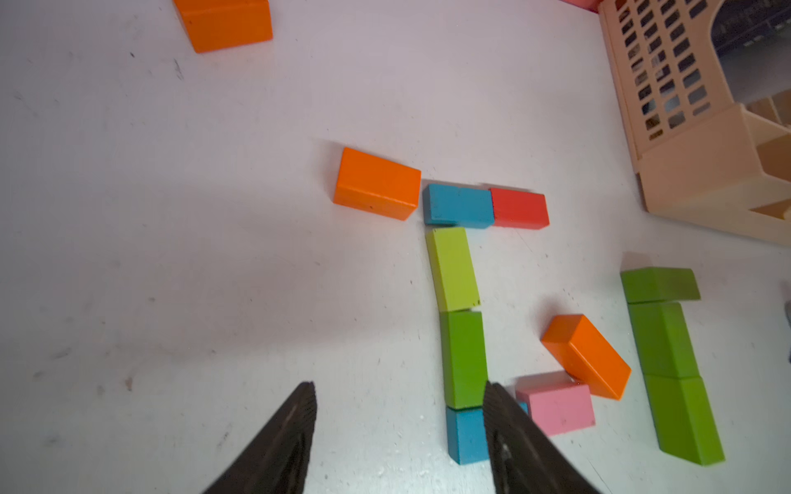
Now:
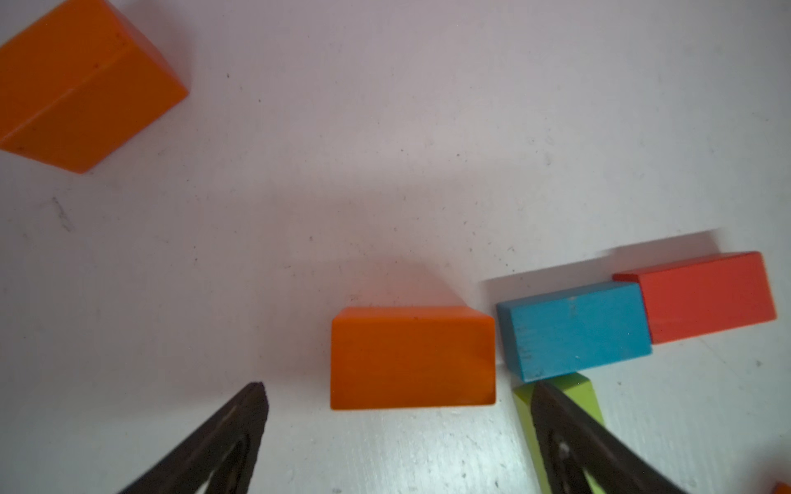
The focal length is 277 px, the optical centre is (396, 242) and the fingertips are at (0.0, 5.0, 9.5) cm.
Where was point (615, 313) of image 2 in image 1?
[478, 199]
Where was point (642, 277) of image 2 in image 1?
[491, 189]
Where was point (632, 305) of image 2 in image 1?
[486, 198]
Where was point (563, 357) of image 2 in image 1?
[452, 211]
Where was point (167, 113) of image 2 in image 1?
[257, 43]
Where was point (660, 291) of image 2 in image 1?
[499, 197]
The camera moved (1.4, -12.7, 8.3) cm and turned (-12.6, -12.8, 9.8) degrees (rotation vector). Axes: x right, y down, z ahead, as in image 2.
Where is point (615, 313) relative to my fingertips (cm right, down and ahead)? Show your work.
Same point in image 1: (478, 199)
Lens distortion: small
Corrected for the turn = (478, 199) rotated by (12.6, 12.8, -9.8) degrees = (544, 103)
Disparity in y = 103 - 313 = -210 px
Pixels from centre = 103 - 242 = -139 px
Depth = (focal length * move down - pixels from centre * move ahead) / disparity = (277 * (-12.7) - (-139) * 8.3) / (-210) = (-3517.9 - (-1153.7)) / (-210) = -2364.2 / (-210) = 11.3 cm
Right of the camera: about 8.9 cm
Down from the camera: about 2.7 cm
From the fingertips = (right, down, depth) - fingertips = (8.9, 2.7, 11.3) - (0.0, 5.0, 9.5) = (8.9, -2.3, 1.8) cm
Is that point where the fingertips would close? no
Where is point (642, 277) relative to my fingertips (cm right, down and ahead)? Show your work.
Same point in image 1: (491, 189)
Lens distortion: small
Corrected for the turn = (491, 189) rotated by (12.6, 12.8, -9.8) degrees = (560, 87)
Disparity in y = 87 - 277 = -190 px
Pixels from centre = 87 - 242 = -155 px
Depth = (focal length * move down - pixels from centre * move ahead) / disparity = (277 * (-12.7) - (-155) * 8.3) / (-190) = (-3517.9 - (-1286.5)) / (-190) = -2231.4 / (-190) = 11.7 cm
Right of the camera = (x - centre x) * depth / focal length = (642 - 396) * 11.7 / 277 = 10.4 cm
Down from the camera = (y - centre y) * depth / focal length = (277 - 242) * 11.7 / 277 = 1.5 cm
From the fingertips = (right, down, depth) - fingertips = (10.4, 1.5, 11.7) - (0.0, 5.0, 9.5) = (10.4, -3.5, 2.2) cm
Is that point where the fingertips would close? no
